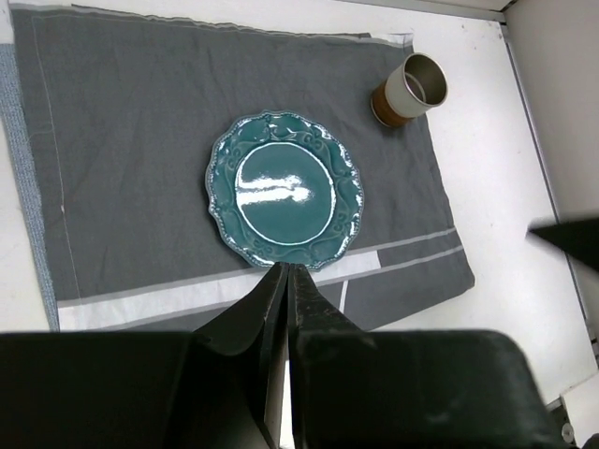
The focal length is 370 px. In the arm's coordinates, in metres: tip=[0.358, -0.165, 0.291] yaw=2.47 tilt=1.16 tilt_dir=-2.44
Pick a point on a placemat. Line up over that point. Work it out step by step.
Placemat: pixel (129, 97)
Going straight down, the gripper lands at: (194, 298)
Offset right in the image ≈ -0.085 m
Offset up in the image ≈ 0.215 m
Image right, in the arm's axes = (cos(yaw), sin(yaw)) = (cos(2.47), sin(2.47)) = (-0.783, 0.622)
Image up, in the arm's axes = (-sin(yaw), cos(yaw)) = (-0.622, -0.783)
Move = offset right · image right + offset up · image up = -0.085 · (-0.783, 0.622) + 0.215 · (-0.622, -0.783) = (-0.067, -0.221) m
Goal = tip + move = (0.358, -0.165) + (-0.067, -0.221) = (0.291, -0.386) m
Distance to move = √((-0.067)² + (-0.221)²) = 0.231 m
Lined up before the move (within 0.02 m)? 0.231 ≥ 0.02, so no
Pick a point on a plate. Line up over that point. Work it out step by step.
Plate: pixel (285, 195)
Going straight down, the gripper lands at: (194, 298)
Offset right in the image ≈ 0.101 m
Offset up in the image ≈ 0.126 m
Image right, in the arm's axes = (cos(yaw), sin(yaw)) = (cos(2.47), sin(2.47)) = (-0.783, 0.622)
Image up, in the arm's axes = (-sin(yaw), cos(yaw)) = (-0.622, -0.783)
Move = offset right · image right + offset up · image up = 0.101 · (-0.783, 0.622) + 0.126 · (-0.622, -0.783) = (-0.157, -0.036) m
Goal = tip + move = (0.358, -0.165) + (-0.157, -0.036) = (0.201, -0.201) m
Distance to move = √((-0.157)² + (-0.036)²) = 0.161 m
Lined up before the move (within 0.02 m)? 0.161 ≥ 0.02, so no
